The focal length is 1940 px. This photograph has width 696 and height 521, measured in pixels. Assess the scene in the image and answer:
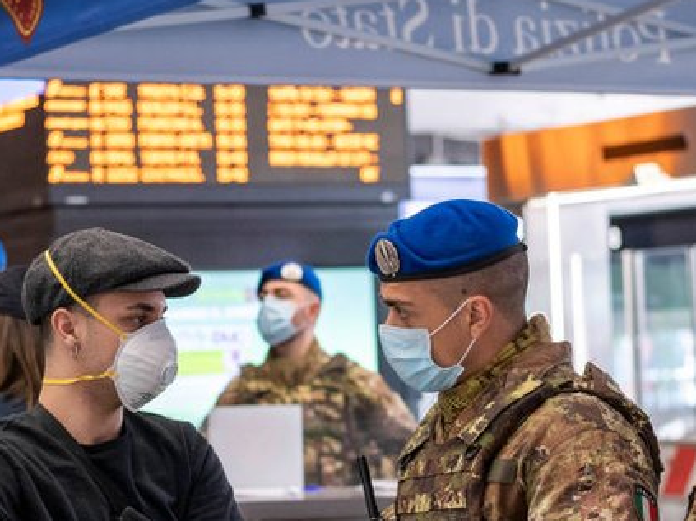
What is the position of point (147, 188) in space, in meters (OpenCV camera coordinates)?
(-0.84, -0.30, 8.06)

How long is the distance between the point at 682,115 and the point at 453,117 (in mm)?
6021

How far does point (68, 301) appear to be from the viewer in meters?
2.74

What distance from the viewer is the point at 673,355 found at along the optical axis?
40.4ft

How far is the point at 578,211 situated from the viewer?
12.5m

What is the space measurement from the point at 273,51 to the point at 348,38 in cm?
21

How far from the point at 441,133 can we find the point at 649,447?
629 inches

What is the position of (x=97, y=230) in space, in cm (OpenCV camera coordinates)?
(-37, -4, 286)

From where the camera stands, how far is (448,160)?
18646 millimetres

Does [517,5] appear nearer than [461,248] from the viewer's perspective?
No

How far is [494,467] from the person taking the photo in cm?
255

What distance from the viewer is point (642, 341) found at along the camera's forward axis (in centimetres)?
1233

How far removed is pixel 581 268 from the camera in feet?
40.8

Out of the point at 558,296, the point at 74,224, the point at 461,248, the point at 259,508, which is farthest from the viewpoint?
the point at 558,296

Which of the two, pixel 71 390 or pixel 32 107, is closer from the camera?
pixel 71 390

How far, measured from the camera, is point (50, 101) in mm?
7780

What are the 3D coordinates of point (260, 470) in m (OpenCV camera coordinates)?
(-0.25, 0.59, 5.48)

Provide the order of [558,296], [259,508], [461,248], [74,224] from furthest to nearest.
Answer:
[558,296]
[74,224]
[259,508]
[461,248]

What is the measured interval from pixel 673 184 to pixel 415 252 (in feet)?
30.4

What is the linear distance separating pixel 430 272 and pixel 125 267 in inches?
16.9

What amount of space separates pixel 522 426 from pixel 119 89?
18.4 feet

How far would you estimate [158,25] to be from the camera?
4.88 meters

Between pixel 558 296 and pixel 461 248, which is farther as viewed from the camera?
pixel 558 296
